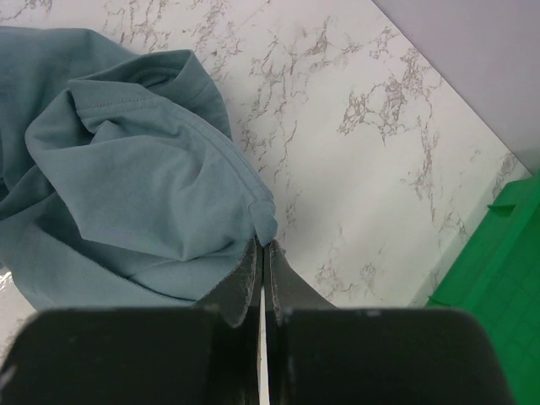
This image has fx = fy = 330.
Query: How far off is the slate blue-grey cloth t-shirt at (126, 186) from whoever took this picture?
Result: about 20.7 centimeters
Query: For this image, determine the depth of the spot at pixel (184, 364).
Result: about 3.1 centimeters
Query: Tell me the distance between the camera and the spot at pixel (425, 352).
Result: about 3.1 centimeters
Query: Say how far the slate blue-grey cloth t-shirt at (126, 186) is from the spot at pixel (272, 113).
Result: about 18.2 centimeters
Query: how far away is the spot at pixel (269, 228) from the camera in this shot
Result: about 15.2 centimeters
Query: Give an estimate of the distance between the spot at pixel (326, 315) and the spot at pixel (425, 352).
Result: about 1.0 centimeters
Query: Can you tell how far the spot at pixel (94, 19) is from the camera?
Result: about 31.5 centimeters
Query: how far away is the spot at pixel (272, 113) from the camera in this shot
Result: about 34.0 centimeters
